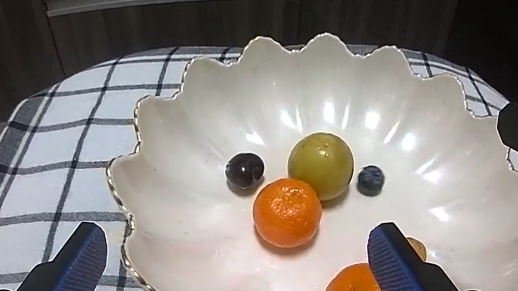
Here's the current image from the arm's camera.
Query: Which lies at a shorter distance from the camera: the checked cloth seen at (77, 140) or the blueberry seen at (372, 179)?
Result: the blueberry
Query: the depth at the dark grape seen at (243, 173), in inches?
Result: 9.9 in
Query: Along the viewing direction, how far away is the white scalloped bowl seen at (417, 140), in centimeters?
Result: 27.7 cm
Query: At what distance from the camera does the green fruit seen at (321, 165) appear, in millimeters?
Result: 232 mm
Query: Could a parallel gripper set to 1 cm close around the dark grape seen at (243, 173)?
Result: no
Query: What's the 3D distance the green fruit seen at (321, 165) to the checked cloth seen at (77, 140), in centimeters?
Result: 21.4 cm
